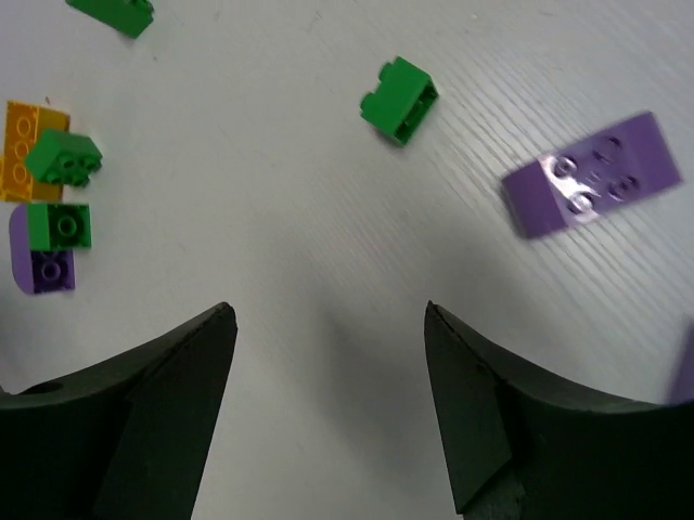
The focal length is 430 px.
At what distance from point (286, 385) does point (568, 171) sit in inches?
7.62

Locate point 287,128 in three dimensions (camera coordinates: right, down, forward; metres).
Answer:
(-0.035, -0.080, 0.246)

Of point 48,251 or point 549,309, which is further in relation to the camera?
point 48,251

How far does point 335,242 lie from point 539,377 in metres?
0.17

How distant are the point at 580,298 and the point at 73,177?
1.062 ft

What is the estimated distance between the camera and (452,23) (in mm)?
211

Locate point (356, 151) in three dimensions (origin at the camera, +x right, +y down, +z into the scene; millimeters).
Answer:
(5, -64, 234)

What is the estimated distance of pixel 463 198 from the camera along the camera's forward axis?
218mm

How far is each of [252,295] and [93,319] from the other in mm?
140

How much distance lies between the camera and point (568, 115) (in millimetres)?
198

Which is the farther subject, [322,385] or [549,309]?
[322,385]

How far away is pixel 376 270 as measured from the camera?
23.7 cm

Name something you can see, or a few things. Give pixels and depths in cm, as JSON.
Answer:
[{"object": "purple brick", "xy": [593, 186], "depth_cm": 16.4}, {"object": "green brick", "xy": [399, 100], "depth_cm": 19.3}]

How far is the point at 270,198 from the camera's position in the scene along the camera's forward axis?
0.836 ft

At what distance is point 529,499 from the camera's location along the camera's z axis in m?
0.07

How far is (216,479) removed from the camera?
11.41 inches

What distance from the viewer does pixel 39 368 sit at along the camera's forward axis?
0.34 metres

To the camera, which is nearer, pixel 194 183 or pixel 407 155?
pixel 407 155
